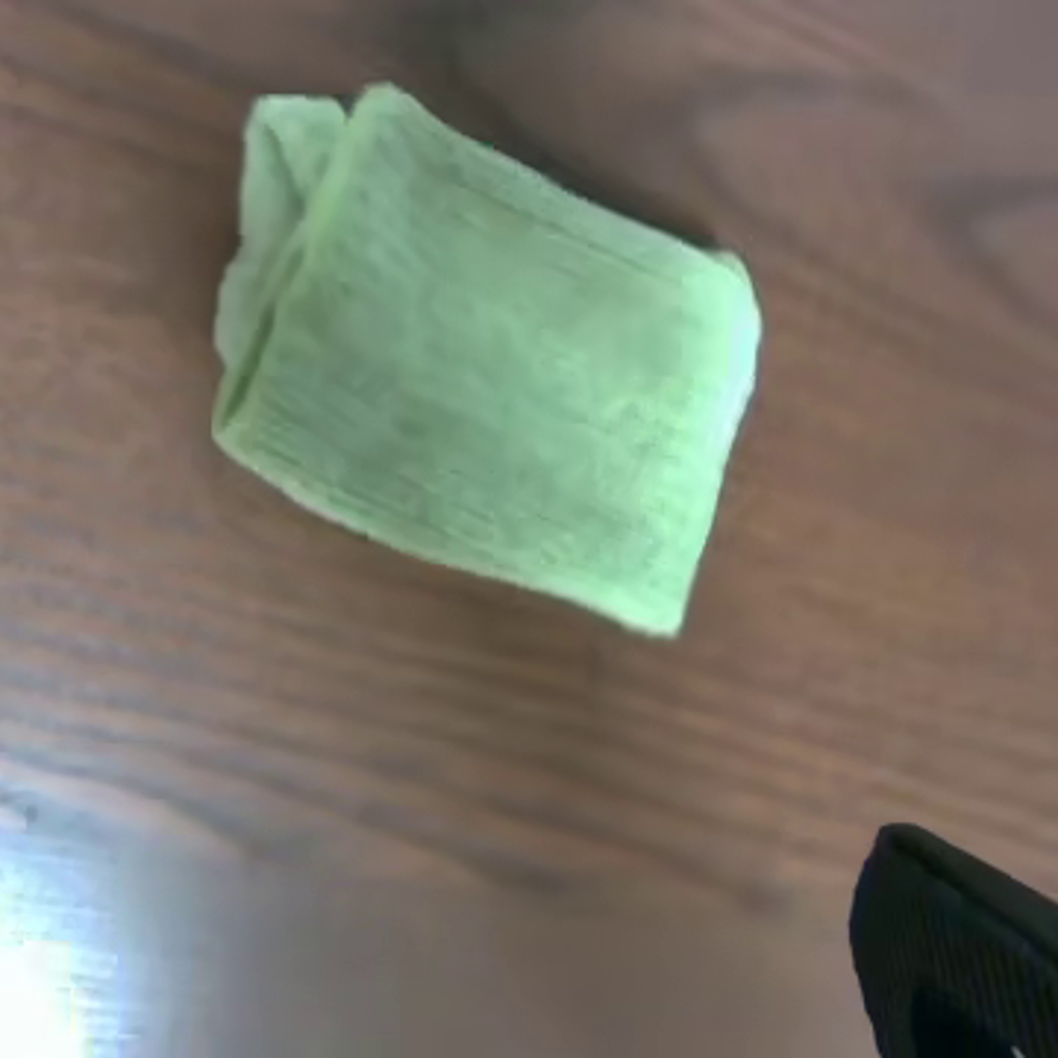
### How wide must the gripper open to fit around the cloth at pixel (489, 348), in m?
0.150 meters

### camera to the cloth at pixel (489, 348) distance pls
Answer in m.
0.254 meters

